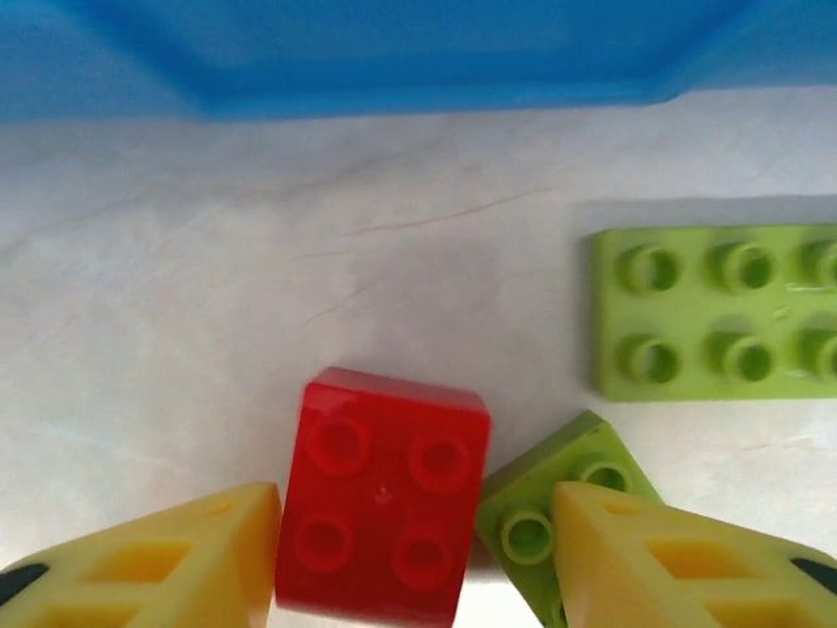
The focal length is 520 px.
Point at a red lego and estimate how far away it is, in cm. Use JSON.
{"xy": [382, 497], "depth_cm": 8.2}
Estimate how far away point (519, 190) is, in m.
0.101
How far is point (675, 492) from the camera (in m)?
0.102
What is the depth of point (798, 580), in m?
0.059
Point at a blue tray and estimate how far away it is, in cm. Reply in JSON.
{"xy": [76, 58], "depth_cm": 6.1}
